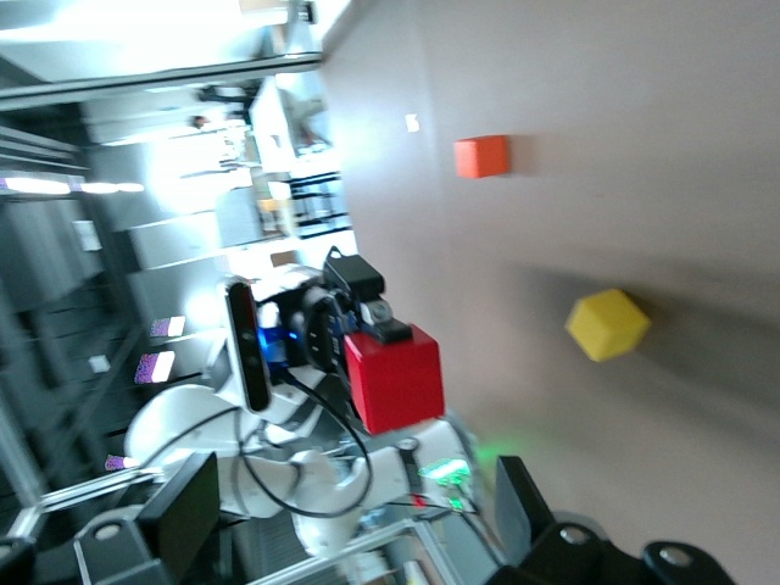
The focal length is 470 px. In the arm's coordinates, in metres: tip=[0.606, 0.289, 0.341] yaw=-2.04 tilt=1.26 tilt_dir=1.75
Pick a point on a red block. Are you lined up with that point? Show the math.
Red block: at (394, 377)
Where the gripper would land if it went straight down: right of the image
Offset right in the image: about -0.079 m
Offset up in the image: about -0.063 m
Image right, in the arm's axes = (cos(yaw), sin(yaw)) = (cos(-2.04), sin(-2.04)) = (-0.452, -0.892)
Image up, in the arm's axes = (-sin(yaw), cos(yaw)) = (0.892, -0.452)
Move = offset right * image right + offset up * image up = -0.079 * (-0.452, -0.892) + (-0.063) * (0.892, -0.452) = (-0.020, 0.099) m
Target = tip + move = (0.606, 0.289) + (-0.020, 0.099) = (0.586, 0.388) m
Length of the move = sqrt((-0.020)^2 + 0.099^2) = 0.101 m
Lined up (within 0.02 m)? 0.101 >= 0.02, so no
